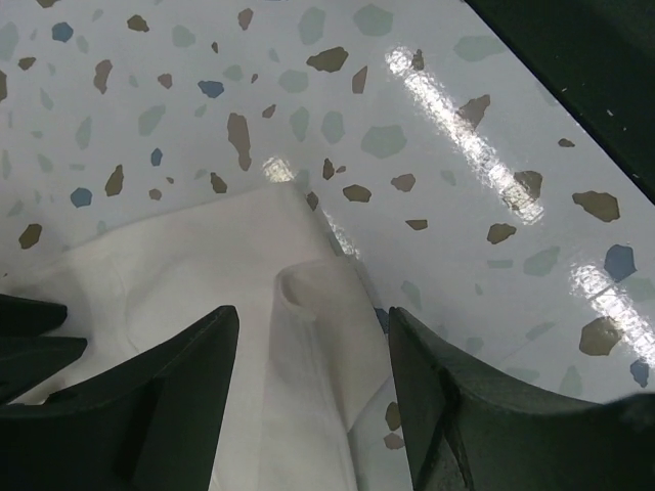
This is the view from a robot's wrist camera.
1. Out of the point at (336, 451) and the point at (174, 473), which one is the farther away?
The point at (336, 451).
2. For this image, is the point at (340, 231) less than 40 cm away from the camera? Answer yes or no.
Yes.
3. Between the point at (406, 150) and the point at (423, 420), which is nearer the lens?
The point at (423, 420).
4. I'd like the distance from the camera to the point at (418, 355). Answer in centimeters. A rough figure will do.
~10 cm.
5. Estimate how far from the lens the point at (396, 50) is. Answer in centimeters. A rough figure will do.
~19 cm.
